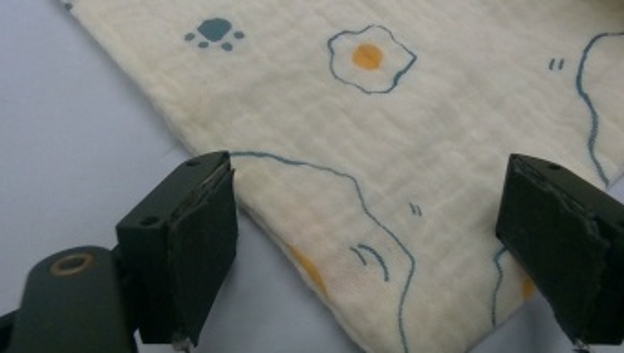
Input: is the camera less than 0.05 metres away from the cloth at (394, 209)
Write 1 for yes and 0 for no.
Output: 0
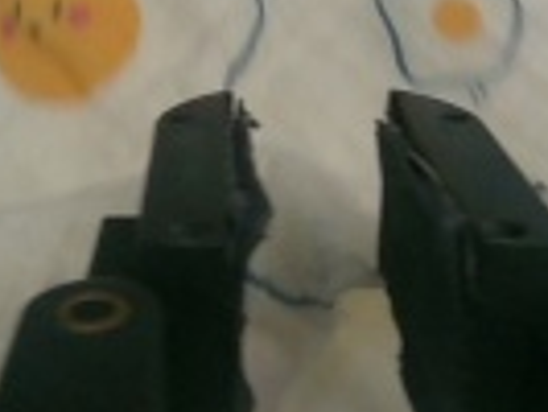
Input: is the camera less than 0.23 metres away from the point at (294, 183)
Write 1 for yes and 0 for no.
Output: 1
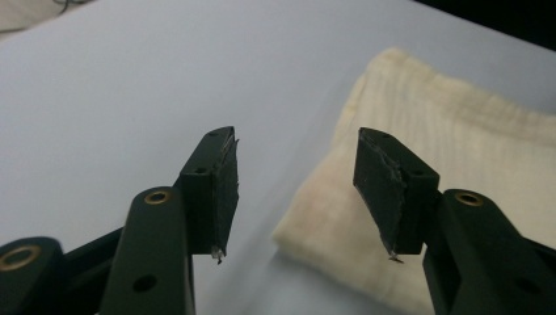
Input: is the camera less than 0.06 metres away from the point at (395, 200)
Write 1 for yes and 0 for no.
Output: 0
